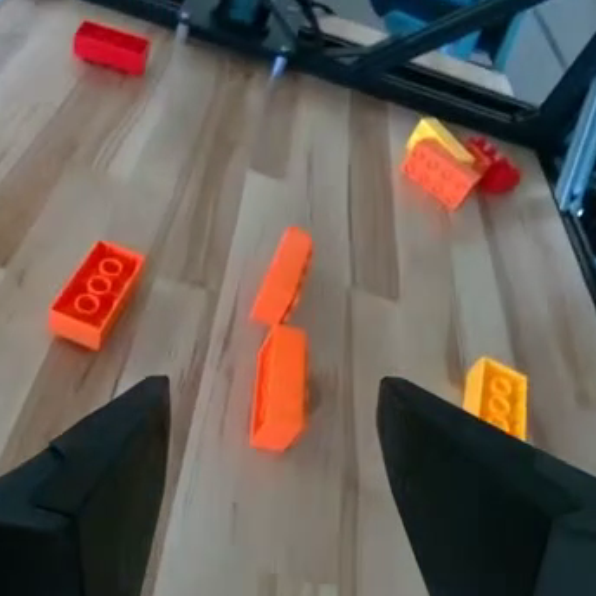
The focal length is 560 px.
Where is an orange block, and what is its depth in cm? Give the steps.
Pixel: (281, 362)
Edge pixels: (274, 451), (289, 325)
Size in the image = √((289 − 274)² + (451 − 325)²) = 127 px
True size ≈ 7.2 cm
Distance = focal length × true size ÷ size in the image = 560 × 7.2 ÷ 127 = 31.7 cm
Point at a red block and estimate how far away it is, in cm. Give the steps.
Pixel: (111, 49)
Edge pixels: (74, 37), (146, 58)
Size in the image = √((146 − 74)² + (58 − 37)²) = 75 px
True size ≈ 6.5 cm
Distance = focal length × true size ÷ size in the image = 560 × 6.5 ÷ 75 = 48.5 cm
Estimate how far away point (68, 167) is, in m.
0.418
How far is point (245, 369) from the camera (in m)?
0.344
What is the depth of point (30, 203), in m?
0.385
